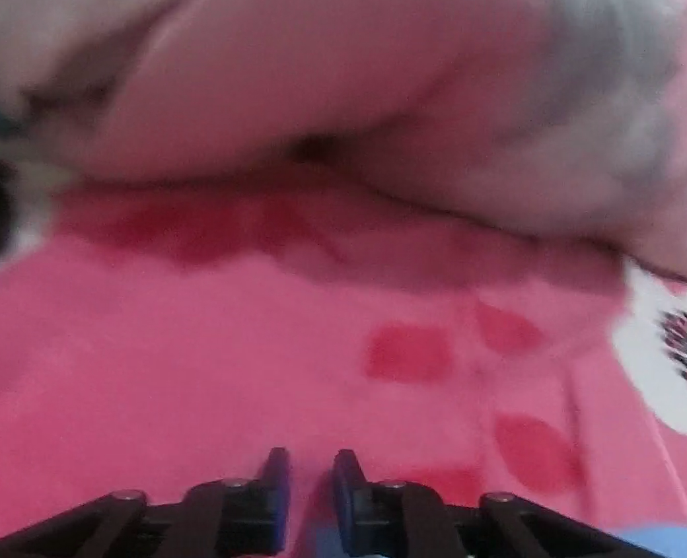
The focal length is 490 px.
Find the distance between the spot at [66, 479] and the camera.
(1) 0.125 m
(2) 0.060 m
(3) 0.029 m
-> 1
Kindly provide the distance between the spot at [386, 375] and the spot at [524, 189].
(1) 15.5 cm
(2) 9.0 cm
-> 1
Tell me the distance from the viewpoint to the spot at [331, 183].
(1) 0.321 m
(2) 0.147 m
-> 1
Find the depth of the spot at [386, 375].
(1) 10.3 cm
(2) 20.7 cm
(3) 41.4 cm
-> 2
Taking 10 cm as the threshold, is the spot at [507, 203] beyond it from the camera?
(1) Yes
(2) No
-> 1
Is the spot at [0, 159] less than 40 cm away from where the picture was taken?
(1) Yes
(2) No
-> 1
